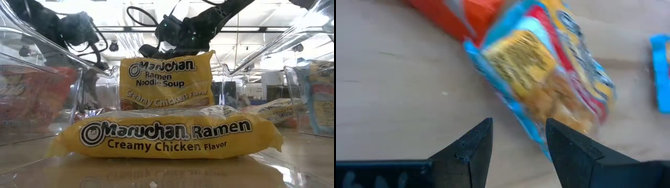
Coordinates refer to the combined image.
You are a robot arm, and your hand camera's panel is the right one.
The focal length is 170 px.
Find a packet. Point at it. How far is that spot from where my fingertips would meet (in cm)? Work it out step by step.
Where the fingertips would meet: pixel (520, 125), depth: about 11.0 cm
Packet: pixel (545, 78), depth: about 10.7 cm
Forward = object depth - fingertip depth = 10.7 - 11.0 = -0.3 cm
Right of the fingertips: about 1.6 cm
Down from the fingertips: about -3.0 cm
Total distance = sqrt(forward^2 + right^2 + down^2) = sqrt((-0.3)^2 + 1.6^2 + (-3.0)^2) = 3.4 cm
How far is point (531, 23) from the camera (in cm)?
11.1
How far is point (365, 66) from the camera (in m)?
0.107
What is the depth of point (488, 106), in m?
0.142
